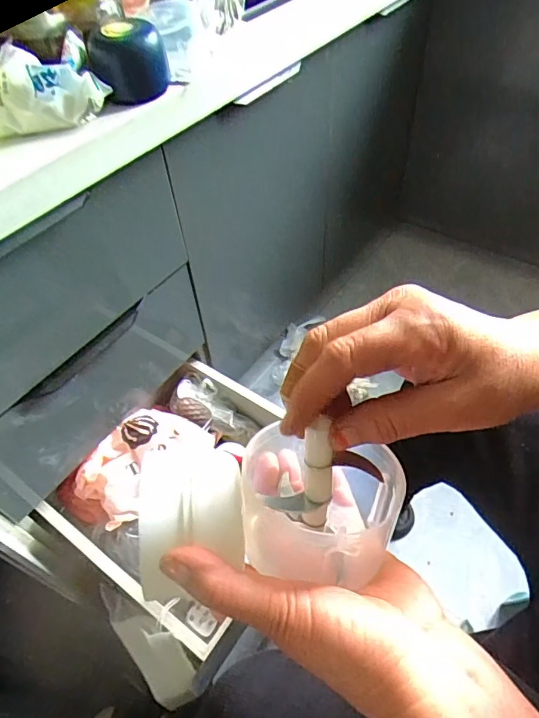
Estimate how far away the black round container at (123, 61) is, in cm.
55.4
